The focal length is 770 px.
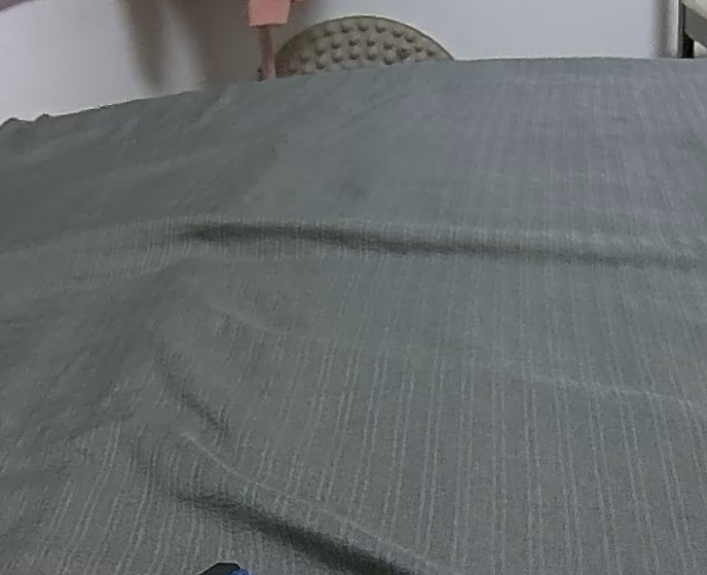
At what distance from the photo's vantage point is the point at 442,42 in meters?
1.62

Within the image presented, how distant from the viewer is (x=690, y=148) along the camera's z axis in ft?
1.07

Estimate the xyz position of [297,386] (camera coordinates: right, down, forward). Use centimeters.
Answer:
(-1.6, 2.8, 22.2)

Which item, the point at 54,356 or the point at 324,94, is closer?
the point at 54,356

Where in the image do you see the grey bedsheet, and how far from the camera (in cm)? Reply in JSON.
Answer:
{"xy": [509, 318], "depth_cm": 23.5}

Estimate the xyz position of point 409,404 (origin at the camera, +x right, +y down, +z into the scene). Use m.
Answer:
(0.015, 0.031, 0.206)

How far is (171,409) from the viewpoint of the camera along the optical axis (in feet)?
0.72

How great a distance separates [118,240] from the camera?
32.5 cm

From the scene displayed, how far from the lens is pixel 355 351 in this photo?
233mm

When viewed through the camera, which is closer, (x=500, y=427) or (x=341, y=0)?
(x=500, y=427)

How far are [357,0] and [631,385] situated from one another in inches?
60.84

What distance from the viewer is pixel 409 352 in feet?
0.75

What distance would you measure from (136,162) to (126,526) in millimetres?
266

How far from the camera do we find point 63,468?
0.21 m

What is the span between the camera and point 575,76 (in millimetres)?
434

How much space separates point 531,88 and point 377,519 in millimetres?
315

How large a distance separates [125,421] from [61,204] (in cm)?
19.2

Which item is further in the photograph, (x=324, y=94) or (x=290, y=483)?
(x=324, y=94)
